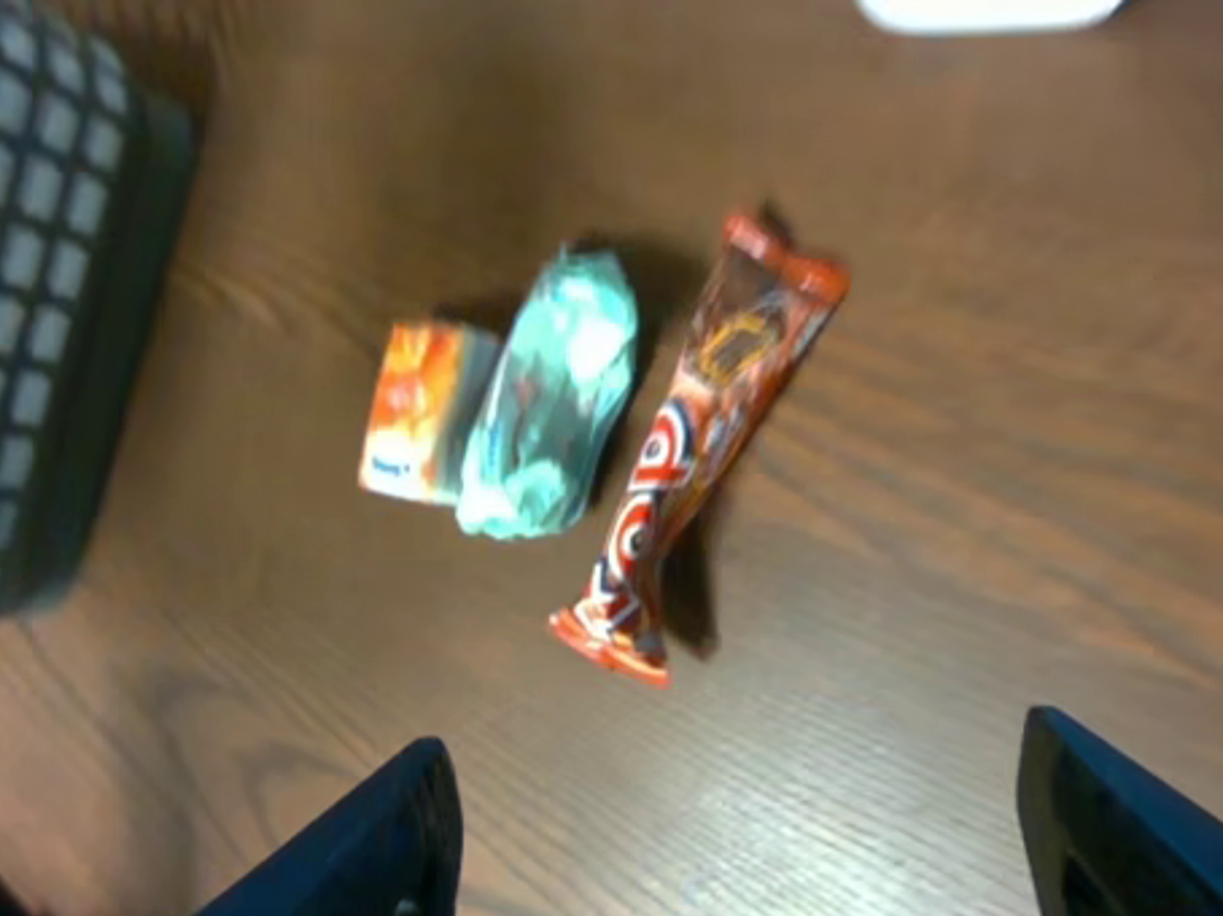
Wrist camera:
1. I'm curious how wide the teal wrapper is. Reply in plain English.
0.05 m
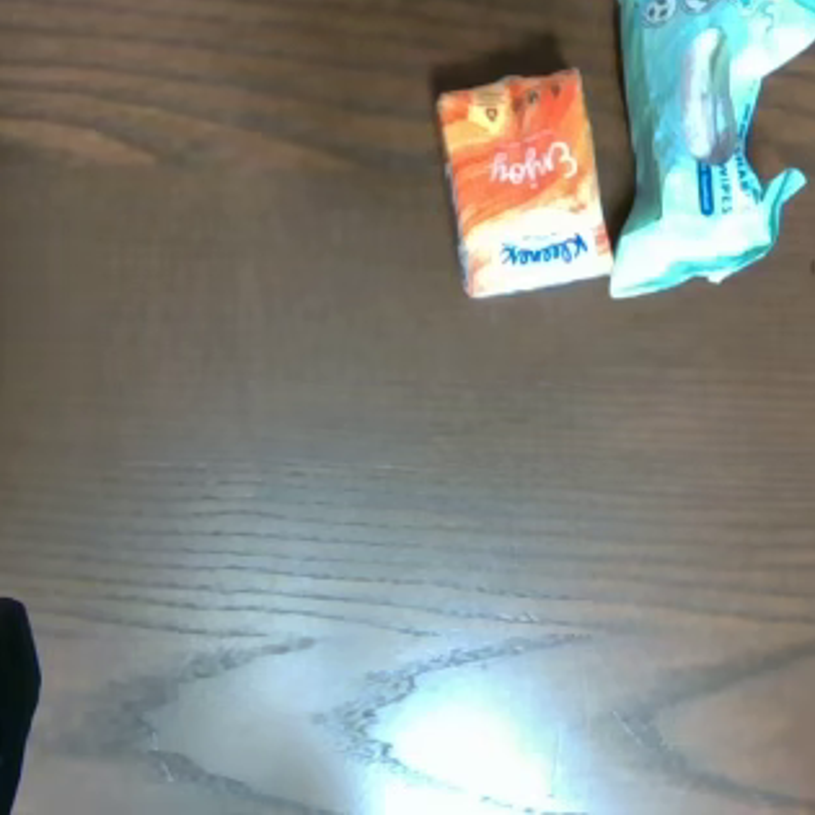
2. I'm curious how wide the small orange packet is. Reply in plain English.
0.05 m
